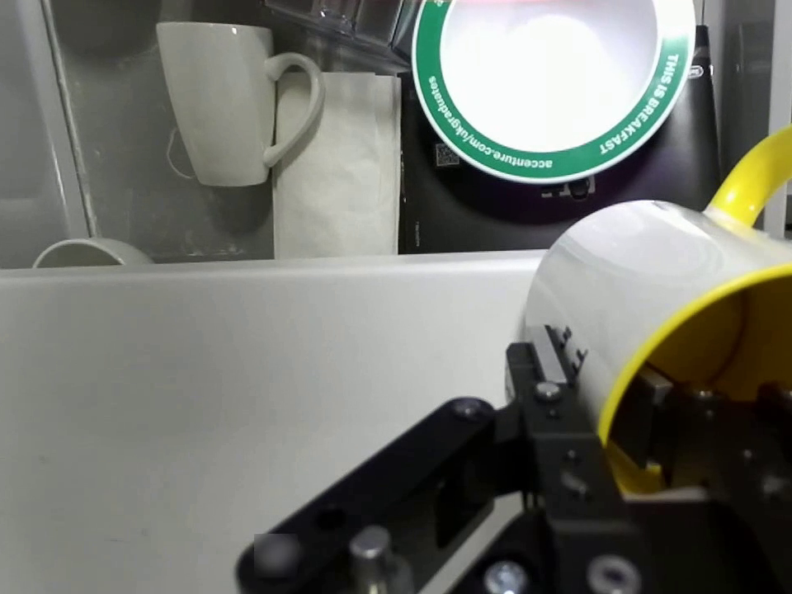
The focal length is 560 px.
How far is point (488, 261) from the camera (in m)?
0.229
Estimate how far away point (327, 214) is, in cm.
41.5
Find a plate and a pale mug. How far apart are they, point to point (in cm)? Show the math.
Plate: at (534, 159), depth ≈ 33.9 cm
Pale mug: at (214, 106), depth ≈ 36.8 cm
Gap in the image plane ≈ 20.8 cm
Depth gap = 36.8 - 33.9 = 2.9 cm
Straight-line distance = √(gap in the image plane² + depth gap²) = √(20.8² + 2.9²) = 21.0 cm
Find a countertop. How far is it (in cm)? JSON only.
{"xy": [186, 421], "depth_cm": 26.2}
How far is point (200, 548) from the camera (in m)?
0.277
